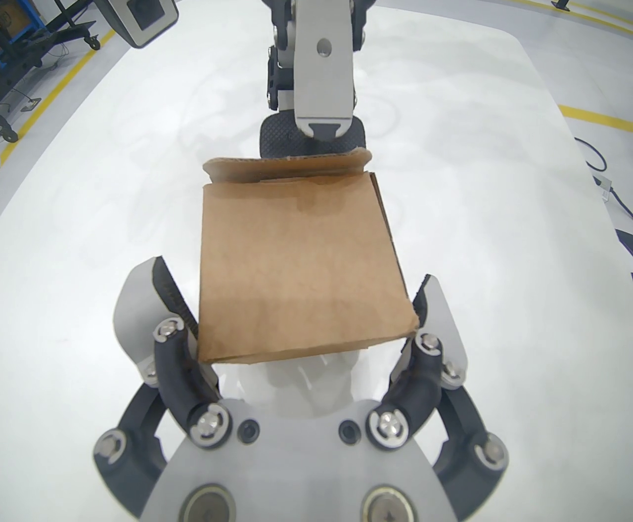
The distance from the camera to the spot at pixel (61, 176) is 221 mm.
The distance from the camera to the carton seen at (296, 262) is 95 mm.
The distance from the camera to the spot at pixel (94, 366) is 153 mm.
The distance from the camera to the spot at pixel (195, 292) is 174 mm.
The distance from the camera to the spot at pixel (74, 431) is 136 mm.
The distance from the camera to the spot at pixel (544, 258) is 186 mm.
